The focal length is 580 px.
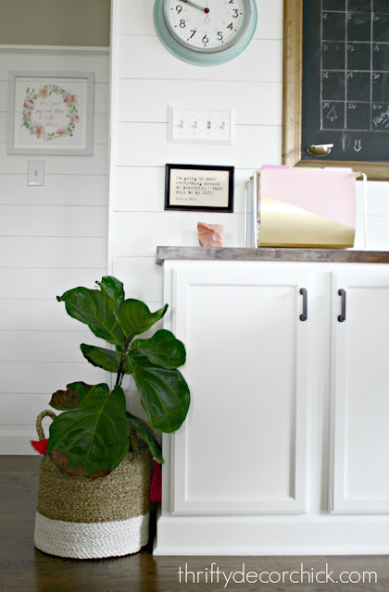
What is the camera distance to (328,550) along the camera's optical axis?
5.46 ft

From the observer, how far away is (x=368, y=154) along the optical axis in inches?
79.9

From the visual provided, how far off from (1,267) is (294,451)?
6.21 feet

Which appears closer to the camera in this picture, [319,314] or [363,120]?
[319,314]

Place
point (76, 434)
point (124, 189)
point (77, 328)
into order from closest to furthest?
point (76, 434) < point (124, 189) < point (77, 328)

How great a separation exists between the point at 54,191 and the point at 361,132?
62.4 inches

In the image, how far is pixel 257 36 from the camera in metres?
2.01

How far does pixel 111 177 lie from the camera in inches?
77.1

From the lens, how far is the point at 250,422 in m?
1.65

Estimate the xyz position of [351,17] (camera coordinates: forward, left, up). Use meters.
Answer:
(2.02, -0.55, 0.98)

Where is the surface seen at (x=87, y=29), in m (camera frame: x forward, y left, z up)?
(2.92, 0.54, 1.35)

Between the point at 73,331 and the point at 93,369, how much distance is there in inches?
8.6

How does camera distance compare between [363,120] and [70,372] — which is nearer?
[363,120]

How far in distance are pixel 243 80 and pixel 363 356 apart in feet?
3.39

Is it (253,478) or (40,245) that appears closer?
(253,478)

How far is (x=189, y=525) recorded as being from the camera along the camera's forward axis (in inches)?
65.0

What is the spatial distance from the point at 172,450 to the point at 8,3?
8.04ft

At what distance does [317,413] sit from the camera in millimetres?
1676

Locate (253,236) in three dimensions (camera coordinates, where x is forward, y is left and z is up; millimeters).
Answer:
(1906, -194, 197)

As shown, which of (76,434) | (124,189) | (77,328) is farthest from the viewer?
(77,328)

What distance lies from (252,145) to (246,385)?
0.86 metres

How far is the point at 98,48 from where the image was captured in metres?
2.88

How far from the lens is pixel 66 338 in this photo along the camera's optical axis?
2.95 metres
